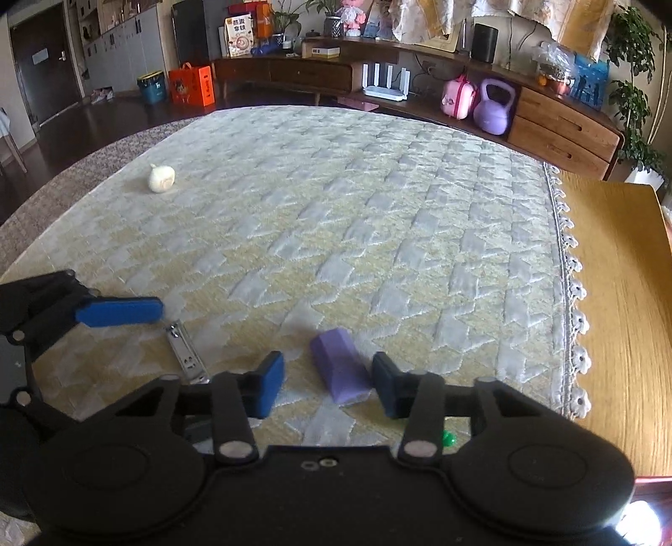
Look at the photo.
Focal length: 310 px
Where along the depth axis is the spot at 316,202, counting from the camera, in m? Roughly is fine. ~0.26 m.
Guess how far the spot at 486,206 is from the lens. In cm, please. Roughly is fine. ~27 cm.
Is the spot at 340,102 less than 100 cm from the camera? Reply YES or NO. NO.
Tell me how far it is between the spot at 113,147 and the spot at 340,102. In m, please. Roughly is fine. ~1.56 m.
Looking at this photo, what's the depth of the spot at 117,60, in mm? ~2214 mm.
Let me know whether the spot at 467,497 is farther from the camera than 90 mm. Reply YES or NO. NO.
